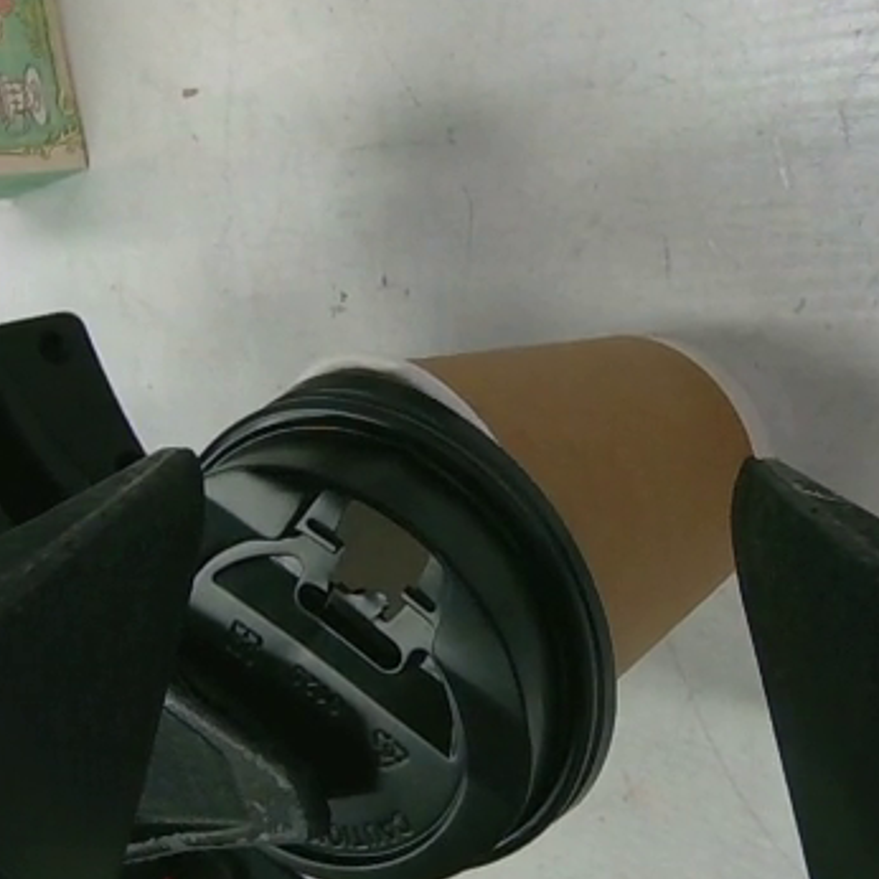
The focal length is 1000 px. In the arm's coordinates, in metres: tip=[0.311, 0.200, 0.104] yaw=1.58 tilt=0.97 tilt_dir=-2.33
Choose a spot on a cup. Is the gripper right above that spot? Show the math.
Cup: pixel (468, 486)
Where the gripper would land: (491, 470)
Gap right in the image ≈ -0.003 m
Gap up in the image ≈ -0.003 m
Image right, in the arm's axes = (cos(yaw), sin(yaw)) = (cos(1.58), sin(1.58)) = (-0.009, 1.000)
Image up, in the arm's axes = (-sin(yaw), cos(yaw)) = (-1.000, -0.009)
Move = gap right * image right + gap up * image up = -0.003 * (-0.009, 1.000) + (-0.003) * (-1.000, -0.009) = (0.003, -0.003) m
New position = tip + move = (0.311, 0.200) + (0.003, -0.003) = (0.314, 0.197) m
Distance to move = sqrt(0.003^2 + (-0.003)^2) = 0.004 m
Lined up (within 0.02 m)? 0.004 < 0.02, so yes
